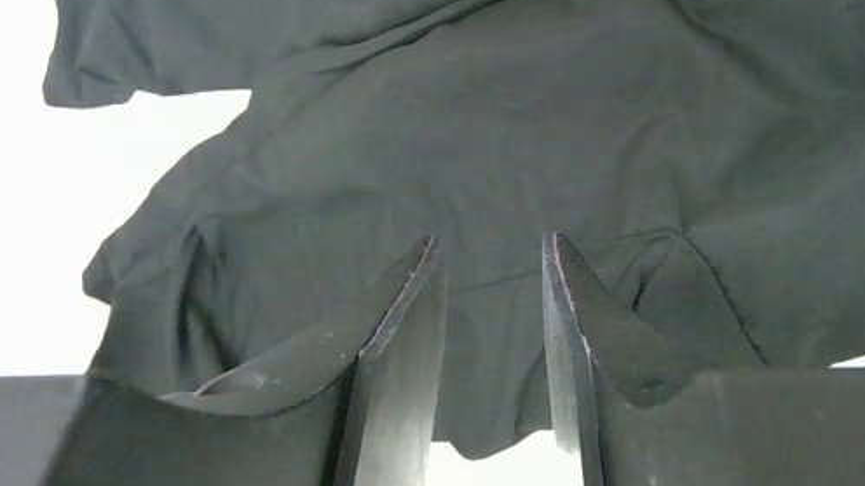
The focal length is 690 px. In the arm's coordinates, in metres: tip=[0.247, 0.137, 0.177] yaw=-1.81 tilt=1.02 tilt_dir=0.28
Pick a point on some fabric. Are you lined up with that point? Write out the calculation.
Fabric: pixel (710, 7)
Spot straight below the gripper: (756, 195)
Error right in the image: about -0.017 m
Error up in the image: about 0.074 m
Image right, in the arm's axes = (cos(yaw), sin(yaw)) = (cos(-1.81), sin(-1.81)) = (-0.237, -0.972)
Image up, in the arm's axes = (-sin(yaw), cos(yaw)) = (0.972, -0.237)
Move = error right * image right + error up * image up = -0.017 * (-0.237, -0.972) + 0.074 * (0.972, -0.237) = (0.076, -0.001) m
Goal = tip + move = (0.247, 0.137) + (0.076, -0.001) = (0.323, 0.136) m
Distance to move = sqrt(0.076^2 + (-0.001)^2) = 0.076 m
Lined up (within 0.02 m)? 0.076 >= 0.02, so no
